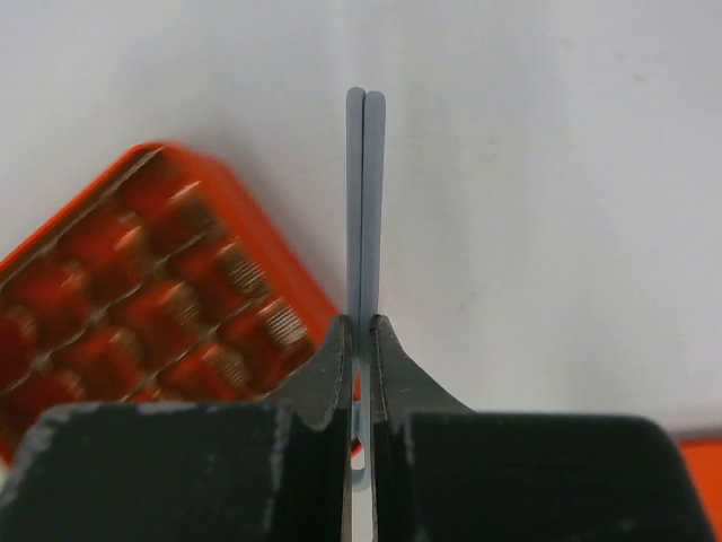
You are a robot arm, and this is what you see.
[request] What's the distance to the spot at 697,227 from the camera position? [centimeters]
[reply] 24.0 cm.
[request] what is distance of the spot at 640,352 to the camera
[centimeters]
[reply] 25.1 cm.
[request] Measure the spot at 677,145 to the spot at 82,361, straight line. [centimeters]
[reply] 34.6 cm.
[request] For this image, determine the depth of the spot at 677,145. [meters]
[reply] 0.237 m.
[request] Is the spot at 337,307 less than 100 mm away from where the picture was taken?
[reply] Nope.
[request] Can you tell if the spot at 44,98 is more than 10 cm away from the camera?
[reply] Yep.
